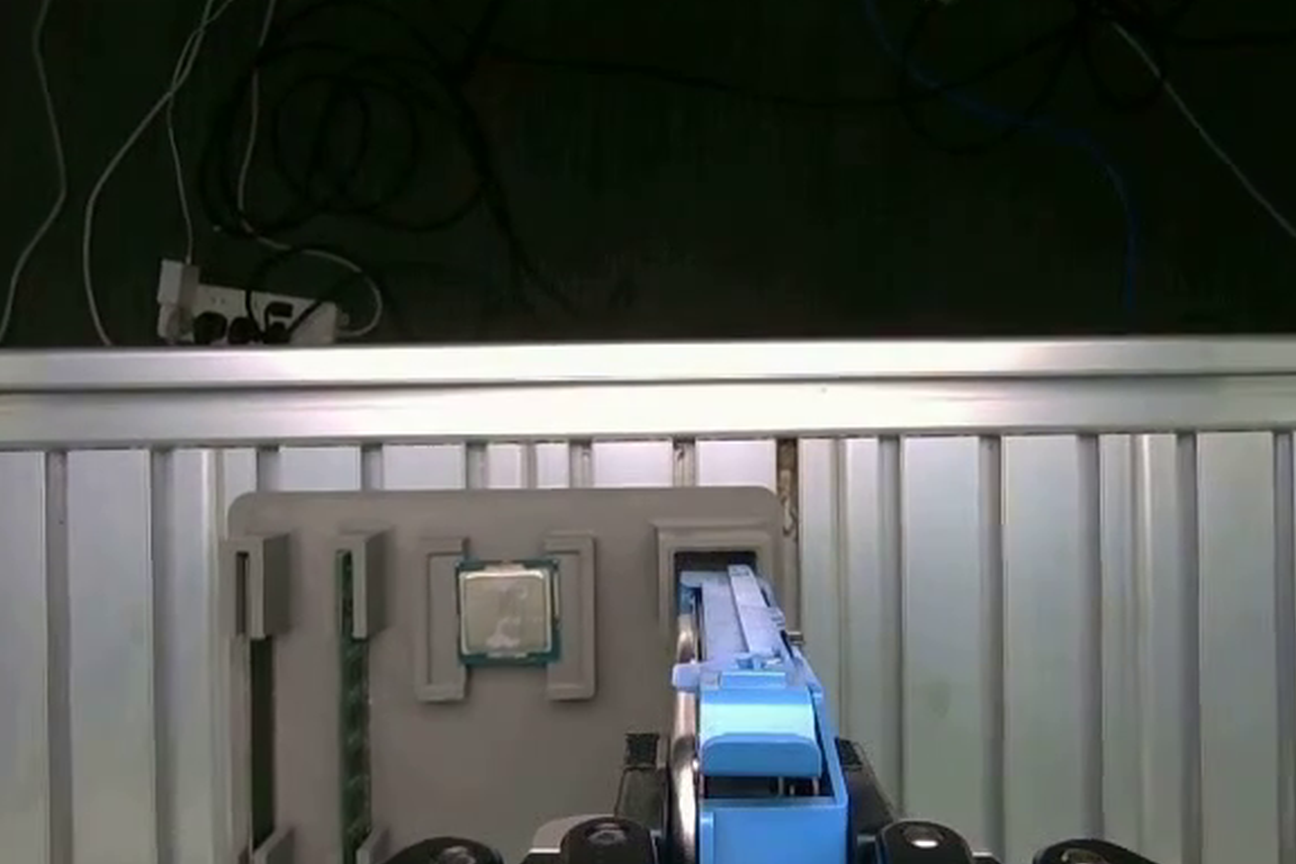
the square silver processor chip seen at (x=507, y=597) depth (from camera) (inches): 12.7
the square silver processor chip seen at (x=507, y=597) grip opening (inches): 1.4
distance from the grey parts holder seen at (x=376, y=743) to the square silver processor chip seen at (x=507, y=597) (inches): 3.0
